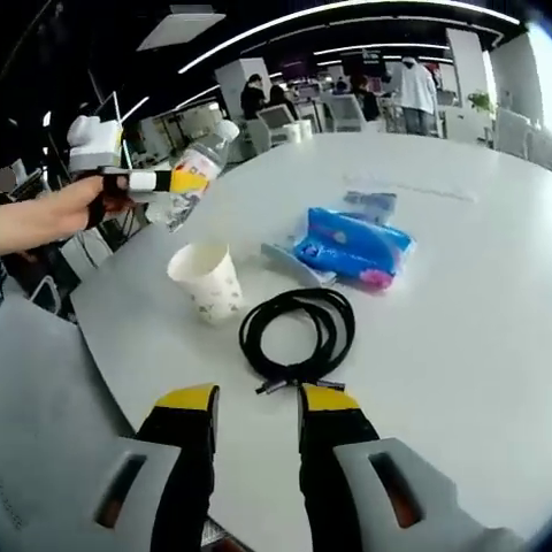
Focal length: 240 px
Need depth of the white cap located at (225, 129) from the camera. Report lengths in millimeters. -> ~287 millimeters.
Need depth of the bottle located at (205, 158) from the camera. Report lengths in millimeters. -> ~281 millimeters.
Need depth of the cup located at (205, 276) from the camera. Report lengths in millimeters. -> ~214 millimeters.
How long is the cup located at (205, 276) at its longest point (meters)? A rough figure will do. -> ~0.09 meters.
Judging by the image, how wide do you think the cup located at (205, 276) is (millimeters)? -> ~52 millimeters.
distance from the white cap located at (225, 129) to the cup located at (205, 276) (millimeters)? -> ~218 millimeters.
